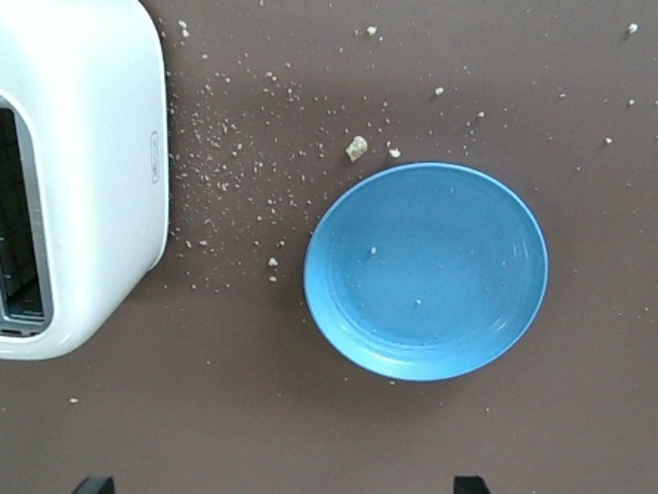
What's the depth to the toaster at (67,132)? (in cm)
30.1 cm
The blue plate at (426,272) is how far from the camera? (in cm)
48.6 cm
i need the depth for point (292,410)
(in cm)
55.8 cm
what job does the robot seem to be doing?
it might be cleaning up crumbs around a toaster and plate, though no action is clearly under way.
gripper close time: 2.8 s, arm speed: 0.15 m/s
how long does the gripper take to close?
2.8 s
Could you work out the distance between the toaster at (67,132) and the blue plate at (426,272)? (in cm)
29.9 cm
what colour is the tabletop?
it's a greyish brown.
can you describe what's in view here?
a blue plate sits on a brown surface, with part of a white toaster at the left edge. pale crumbs are scattered over the surface, mostly between the two, and a few are on the plate. two dark tips, probably the gripper's, poke in at the bottom.
